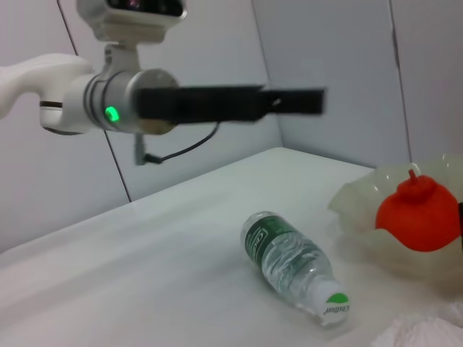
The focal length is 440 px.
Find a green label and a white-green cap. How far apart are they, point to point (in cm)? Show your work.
Green label: pixel (270, 227), depth ≈ 46.9 cm
White-green cap: pixel (328, 299), depth ≈ 36.5 cm
Gap across the image ≈ 6.2 cm
Depth gap = 46.9 − 36.5 = 10.4 cm
Total distance = √(gap across the image² + depth gap²) = √(6.2² + 10.4²) = 12.1 cm
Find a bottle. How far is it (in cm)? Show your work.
Pixel: (293, 264)
Edge pixels: (275, 289), (318, 247)
Span in pixels = √((318 − 275)² + (289 − 247)²) = 60 px
Physical span ≈ 5.8 cm
Distance = focal length × physical span / span in pixels = 440 × 5.8 / 60 = 42.5 cm
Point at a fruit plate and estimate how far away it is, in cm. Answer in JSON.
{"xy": [356, 202], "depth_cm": 51.8}
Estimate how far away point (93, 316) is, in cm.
51.2
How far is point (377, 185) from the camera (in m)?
0.547
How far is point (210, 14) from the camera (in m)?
0.871
